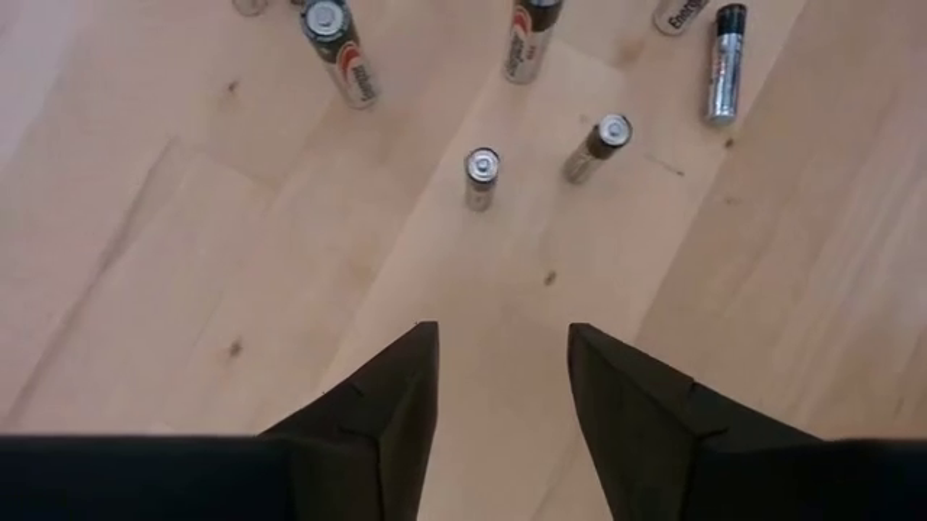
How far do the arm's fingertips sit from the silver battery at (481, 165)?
About 51 millimetres.

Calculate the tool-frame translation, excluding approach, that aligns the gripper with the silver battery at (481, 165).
Left by 6 millimetres, up by 37 millimetres.

